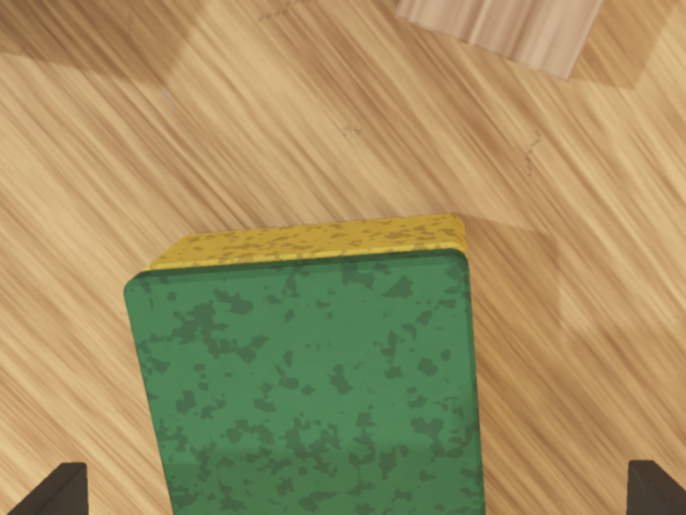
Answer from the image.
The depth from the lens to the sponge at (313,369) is 11.7 centimeters.
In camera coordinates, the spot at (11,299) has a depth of 15.4 centimeters.
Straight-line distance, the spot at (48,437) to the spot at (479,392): 9.8 centimeters.
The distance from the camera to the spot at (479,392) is 14.6 centimeters.
